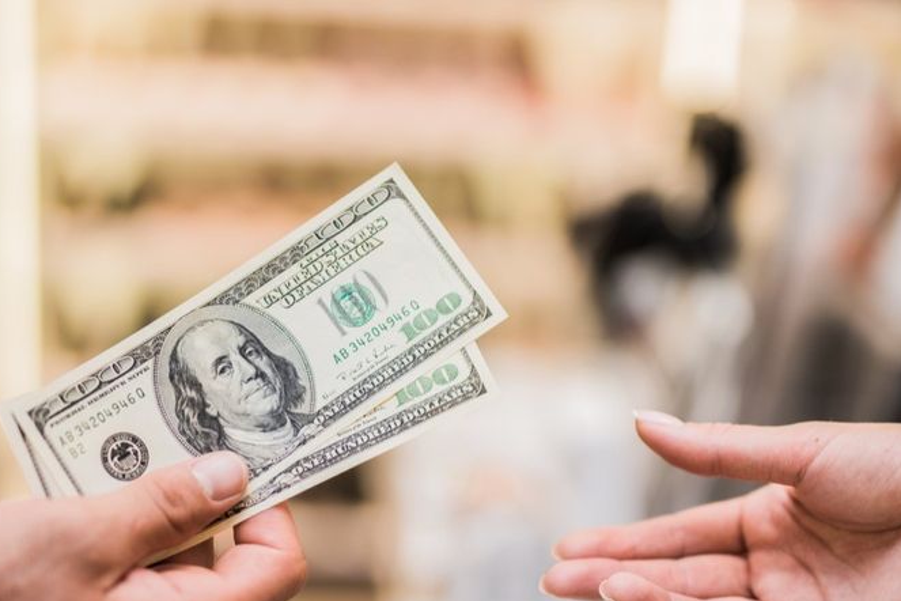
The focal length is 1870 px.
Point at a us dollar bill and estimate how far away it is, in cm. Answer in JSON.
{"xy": [271, 350], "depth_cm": 63.1}
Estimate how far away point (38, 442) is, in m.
0.62
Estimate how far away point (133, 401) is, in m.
0.62
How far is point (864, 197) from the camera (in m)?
0.95
